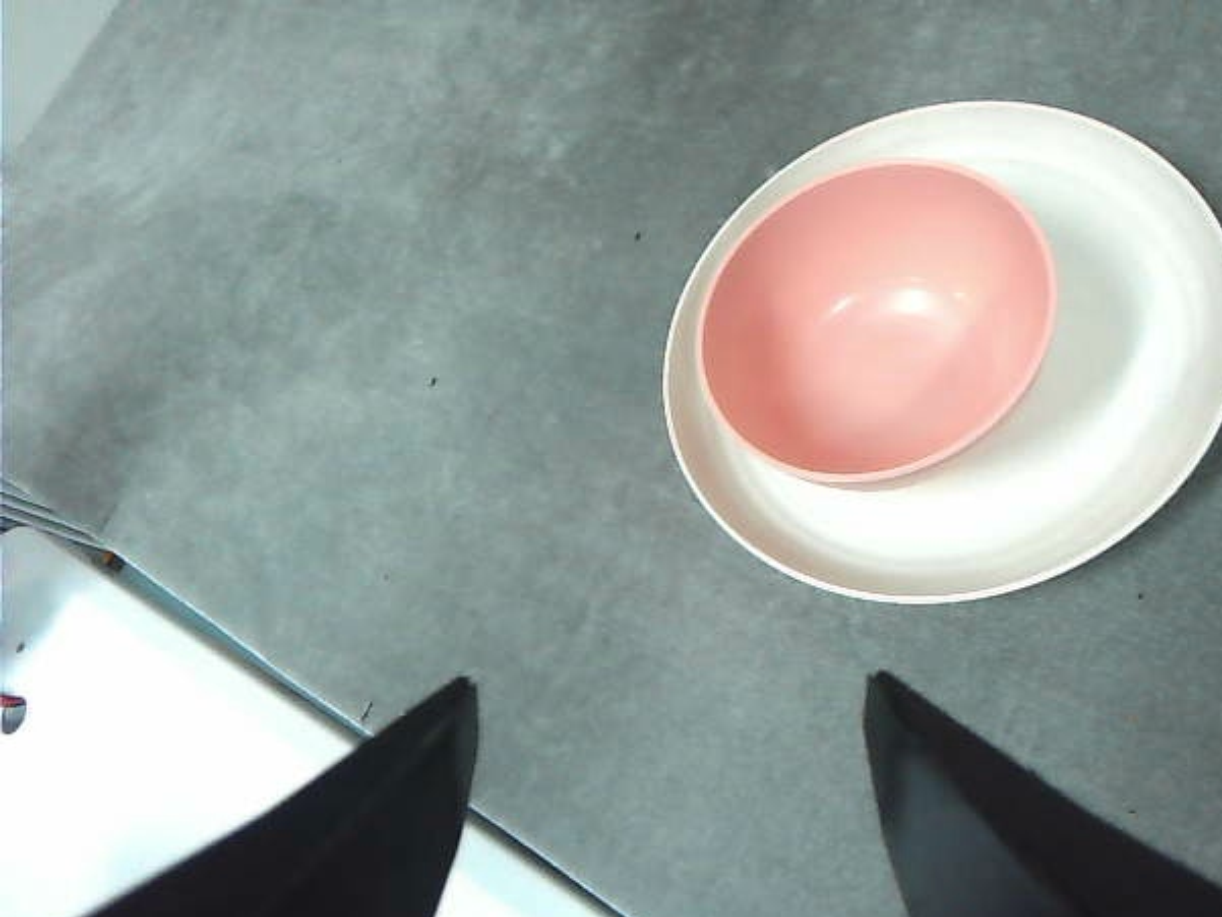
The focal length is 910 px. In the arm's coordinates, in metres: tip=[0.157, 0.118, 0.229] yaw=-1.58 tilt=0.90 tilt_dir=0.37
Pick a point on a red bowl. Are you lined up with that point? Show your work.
Red bowl: pixel (879, 324)
Going straight down, the gripper lands at: (941, 836)
Error right in the picture ≈ 0.001 m
Error up in the picture ≈ 0.195 m
Picture right, in the arm's axes = (cos(yaw), sin(yaw)) = (cos(-1.58), sin(-1.58)) = (-0.009, -1.000)
Picture up, in the arm's axes = (-sin(yaw), cos(yaw)) = (1.000, -0.009)
Move = error right · picture right + error up · picture up = 0.001 · (-0.009, -1.000) + 0.195 · (1.000, -0.009) = (0.195, -0.003) m
Target = tip + move = (0.157, 0.118) + (0.195, -0.003) = (0.352, 0.115) m
Length of the move = √(0.195² + (-0.003)²) = 0.195 m
Lined up (within 0.02 m)? 0.195 ≥ 0.02, so no
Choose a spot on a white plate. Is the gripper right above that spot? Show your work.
White plate: pixel (1139, 389)
Going straight down, the gripper lands at: (941, 836)
Error right in the picture ≈ 0.087 m
Error up in the picture ≈ 0.144 m
Picture right, in the arm's axes = (cos(yaw), sin(yaw)) = (cos(-1.58), sin(-1.58)) = (-0.009, -1.000)
Picture up, in the arm's axes = (-sin(yaw), cos(yaw)) = (1.000, -0.009)
Move = error right · picture right + error up · picture up = 0.087 · (-0.009, -1.000) + 0.144 · (1.000, -0.009) = (0.143, -0.088) m
Target = tip + move = (0.157, 0.118) + (0.143, -0.088) = (0.300, 0.030) m
Length of the move = √(0.143² + (-0.088)²) = 0.168 m
Lined up (within 0.02 m)? 0.168 ≥ 0.02, so no
